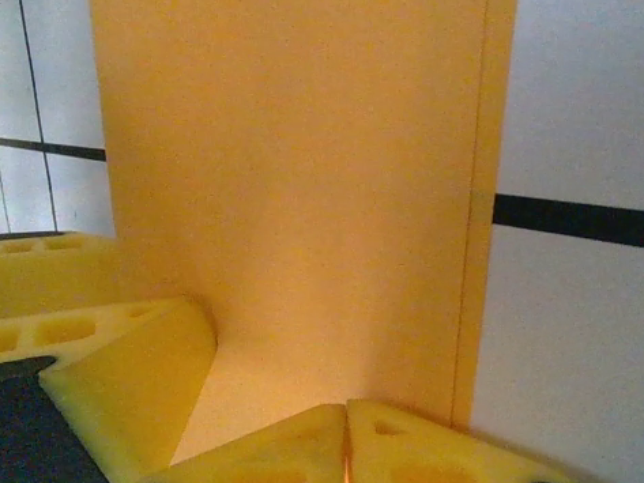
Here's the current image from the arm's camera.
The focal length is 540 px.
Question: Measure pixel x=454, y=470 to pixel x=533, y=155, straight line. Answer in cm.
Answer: 4.1

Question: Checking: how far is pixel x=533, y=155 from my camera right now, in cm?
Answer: 6.4

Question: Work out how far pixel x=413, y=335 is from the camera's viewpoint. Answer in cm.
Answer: 8.4

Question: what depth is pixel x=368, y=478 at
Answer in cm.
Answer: 6.5

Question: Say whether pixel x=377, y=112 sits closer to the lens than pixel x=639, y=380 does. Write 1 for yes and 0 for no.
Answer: 0

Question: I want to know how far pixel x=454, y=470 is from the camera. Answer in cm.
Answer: 7.0

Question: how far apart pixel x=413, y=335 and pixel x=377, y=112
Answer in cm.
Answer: 3.5

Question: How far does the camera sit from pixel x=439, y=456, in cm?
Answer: 7.1

